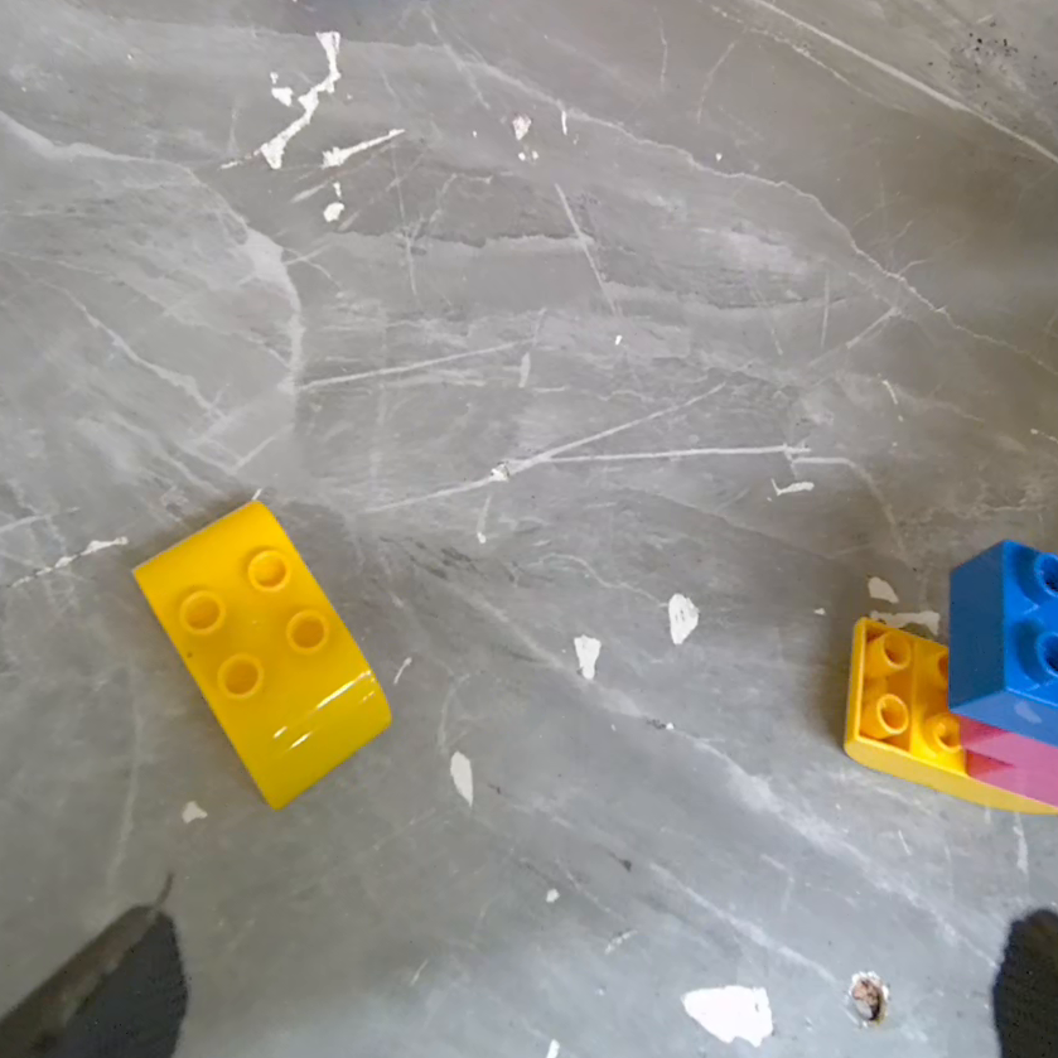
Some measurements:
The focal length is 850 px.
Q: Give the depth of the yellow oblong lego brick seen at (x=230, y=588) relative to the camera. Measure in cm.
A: 19.2 cm
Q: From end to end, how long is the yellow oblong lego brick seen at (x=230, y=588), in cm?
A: 5.9 cm
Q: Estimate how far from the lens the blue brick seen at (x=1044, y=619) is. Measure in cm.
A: 18.9 cm
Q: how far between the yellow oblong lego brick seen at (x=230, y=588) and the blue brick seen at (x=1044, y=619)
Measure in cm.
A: 18.3 cm
